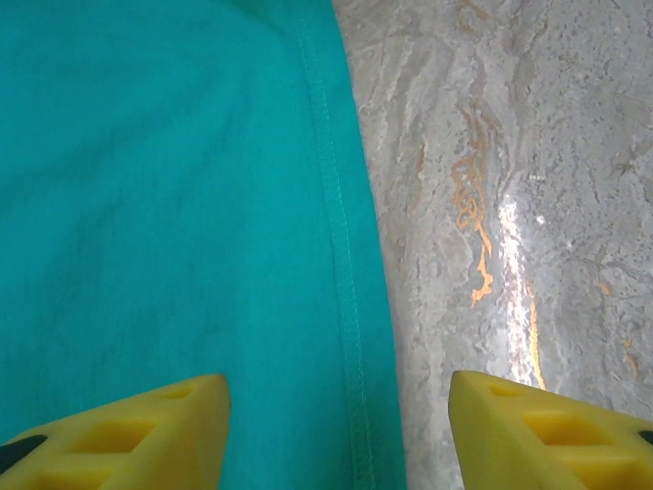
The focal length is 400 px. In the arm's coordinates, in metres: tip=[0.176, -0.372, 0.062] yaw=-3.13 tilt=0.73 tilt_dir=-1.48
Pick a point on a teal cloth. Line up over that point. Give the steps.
Teal cloth: pixel (173, 204)
Going straight down, the gripper lands at: (346, 385)
Gap right in the picture ≈ -0.066 m
Gap up in the picture ≈ 0.067 m
Picture right, in the arm's axes = (cos(yaw), sin(yaw)) = (cos(-3.13), sin(-3.13)) = (-1.000, -0.012)
Picture up, in the arm's axes = (-sin(yaw), cos(yaw)) = (0.012, -1.000)
Move = gap right × picture right + gap up × picture up = -0.066 × (-1.000, -0.012) + 0.067 × (0.012, -1.000) = (0.067, -0.066) m
New position = tip + move = (0.176, -0.372) + (0.067, -0.066) = (0.243, -0.438) m
Length of the move = √(0.067² + (-0.066)²) = 0.094 m
Lined up already (within 0.02 m)? 0.094 ≥ 0.02, so no
